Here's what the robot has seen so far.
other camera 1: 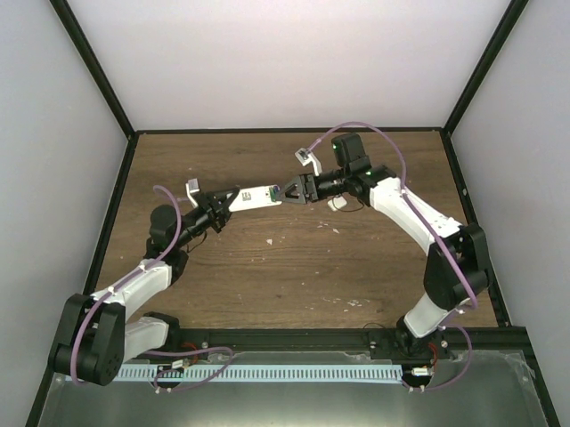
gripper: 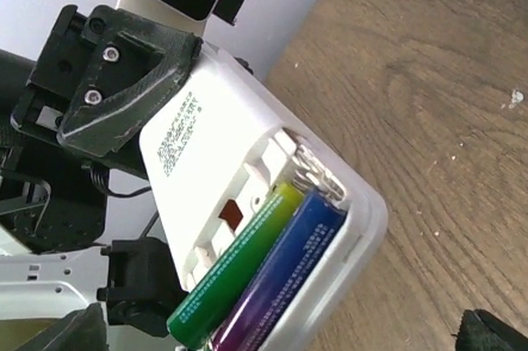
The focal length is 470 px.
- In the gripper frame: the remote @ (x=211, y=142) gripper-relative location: 1 in left, then 1 in up, then 2 in forward
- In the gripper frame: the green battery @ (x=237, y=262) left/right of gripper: left
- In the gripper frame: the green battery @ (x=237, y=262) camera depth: 4 in
